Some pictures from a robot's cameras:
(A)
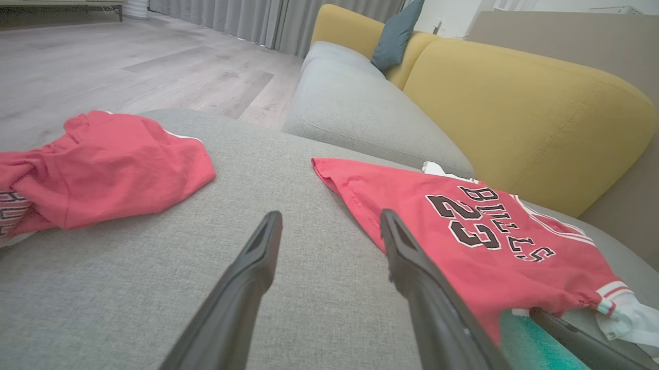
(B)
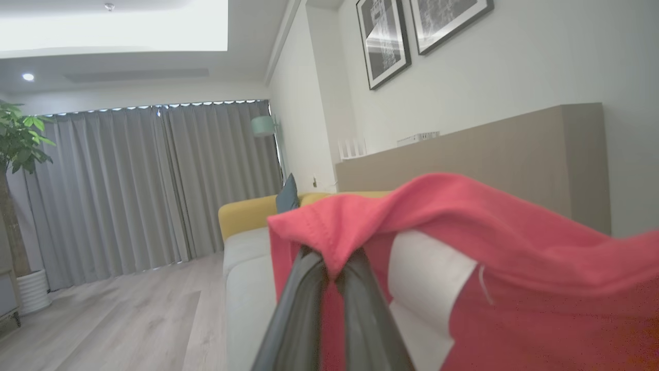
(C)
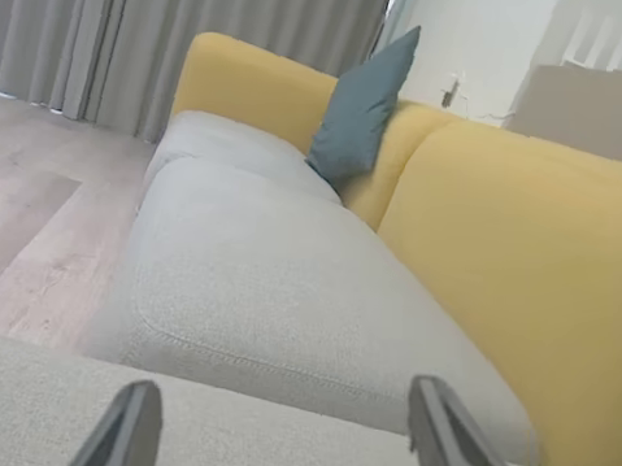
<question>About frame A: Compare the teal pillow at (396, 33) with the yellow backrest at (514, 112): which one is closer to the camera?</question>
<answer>That would be the yellow backrest.</answer>
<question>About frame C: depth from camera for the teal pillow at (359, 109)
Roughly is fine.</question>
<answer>That's 2033 mm.</answer>
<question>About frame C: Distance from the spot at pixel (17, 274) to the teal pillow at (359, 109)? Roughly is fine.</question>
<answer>Estimated: 1114 mm.</answer>
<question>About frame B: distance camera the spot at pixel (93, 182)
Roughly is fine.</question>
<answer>Estimated at 2987 mm.</answer>
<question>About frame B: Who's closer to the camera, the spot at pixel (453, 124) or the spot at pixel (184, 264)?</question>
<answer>The spot at pixel (453, 124) is closest.</answer>
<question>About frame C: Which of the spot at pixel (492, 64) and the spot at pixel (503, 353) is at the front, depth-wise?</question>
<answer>It's the spot at pixel (503, 353).</answer>
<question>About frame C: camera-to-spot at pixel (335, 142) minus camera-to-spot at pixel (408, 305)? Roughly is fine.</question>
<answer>by 1078 mm</answer>
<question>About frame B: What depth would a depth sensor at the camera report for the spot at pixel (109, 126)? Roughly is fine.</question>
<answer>It's roughly 3058 mm from the lens.</answer>
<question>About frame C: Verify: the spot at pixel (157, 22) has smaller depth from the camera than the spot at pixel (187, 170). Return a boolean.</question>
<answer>false</answer>
